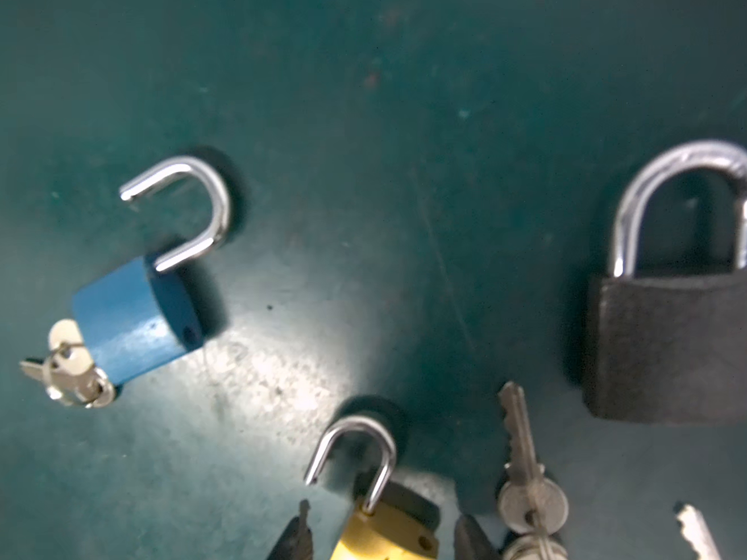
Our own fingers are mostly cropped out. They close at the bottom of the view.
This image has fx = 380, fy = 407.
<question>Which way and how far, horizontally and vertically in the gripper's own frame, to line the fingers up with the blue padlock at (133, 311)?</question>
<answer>It's 5.8 cm left and 4.8 cm up in the gripper's frame.</answer>
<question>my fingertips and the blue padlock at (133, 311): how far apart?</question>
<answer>It measures 7.8 cm.</answer>
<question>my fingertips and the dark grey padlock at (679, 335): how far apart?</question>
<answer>It measures 7.8 cm.</answer>
